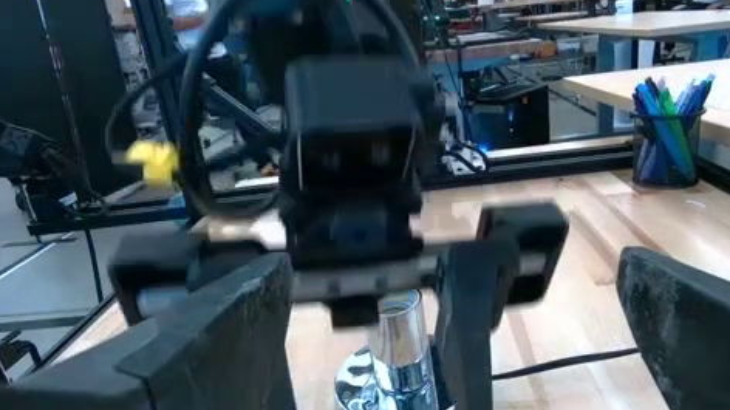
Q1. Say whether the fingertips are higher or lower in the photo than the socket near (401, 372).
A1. higher

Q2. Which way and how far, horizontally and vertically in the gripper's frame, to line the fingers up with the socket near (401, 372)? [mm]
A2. left 17mm, down 164mm

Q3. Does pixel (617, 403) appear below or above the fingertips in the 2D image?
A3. below

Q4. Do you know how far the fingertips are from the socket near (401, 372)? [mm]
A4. 236mm

